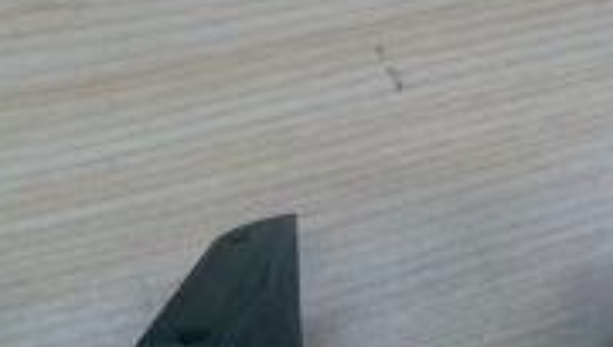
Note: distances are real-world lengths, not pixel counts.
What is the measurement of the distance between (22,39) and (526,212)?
10.3 cm

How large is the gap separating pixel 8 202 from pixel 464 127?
8.0 cm

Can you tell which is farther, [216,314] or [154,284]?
[154,284]

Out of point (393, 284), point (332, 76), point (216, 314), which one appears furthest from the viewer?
point (332, 76)

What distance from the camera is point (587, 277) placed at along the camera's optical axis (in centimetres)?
11.2

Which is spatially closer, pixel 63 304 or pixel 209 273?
pixel 209 273

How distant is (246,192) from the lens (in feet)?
0.426

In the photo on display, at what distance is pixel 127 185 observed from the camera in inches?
5.26

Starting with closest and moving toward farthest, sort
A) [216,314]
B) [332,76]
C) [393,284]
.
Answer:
[216,314] < [393,284] < [332,76]

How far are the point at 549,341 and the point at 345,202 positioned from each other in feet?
0.135

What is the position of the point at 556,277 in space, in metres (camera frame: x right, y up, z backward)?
(0.040, -0.016, -0.113)

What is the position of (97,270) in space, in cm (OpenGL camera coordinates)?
(-3.3, -1.6, -12.5)

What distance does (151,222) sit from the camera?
0.129 meters

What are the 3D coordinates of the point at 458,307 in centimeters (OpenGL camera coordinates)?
(2.4, -2.1, -11.2)

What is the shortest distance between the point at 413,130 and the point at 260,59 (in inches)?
1.33

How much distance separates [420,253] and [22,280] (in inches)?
2.53

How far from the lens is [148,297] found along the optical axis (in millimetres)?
120

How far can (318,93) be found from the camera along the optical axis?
141 mm

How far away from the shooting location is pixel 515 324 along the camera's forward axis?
11.0cm

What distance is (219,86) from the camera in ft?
0.473

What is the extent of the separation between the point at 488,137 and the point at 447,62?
0.063 feet

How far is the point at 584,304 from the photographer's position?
0.360ft

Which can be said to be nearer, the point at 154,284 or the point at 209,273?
the point at 209,273
